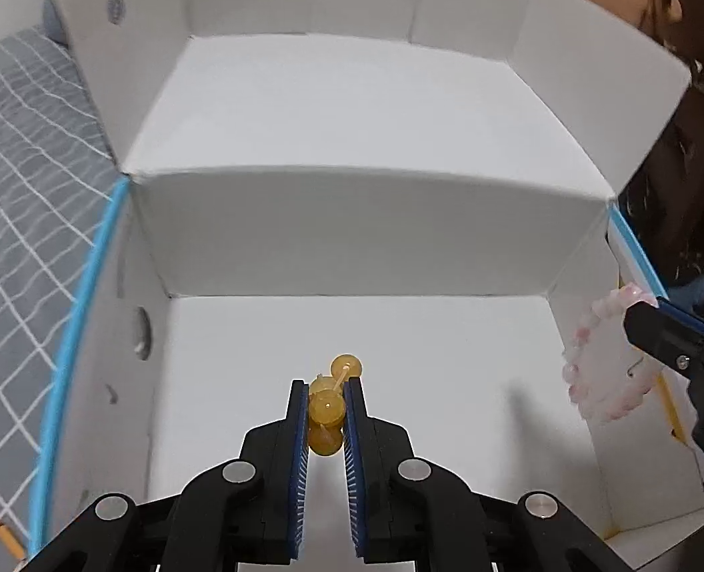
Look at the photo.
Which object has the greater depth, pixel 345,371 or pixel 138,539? The more distant is pixel 345,371.
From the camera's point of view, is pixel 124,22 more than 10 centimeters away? yes
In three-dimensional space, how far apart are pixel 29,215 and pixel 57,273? About 12.1 centimeters, straight-line.
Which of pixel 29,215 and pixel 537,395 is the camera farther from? It's pixel 29,215.
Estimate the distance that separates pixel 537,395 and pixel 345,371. It comes to 22.2 centimeters.
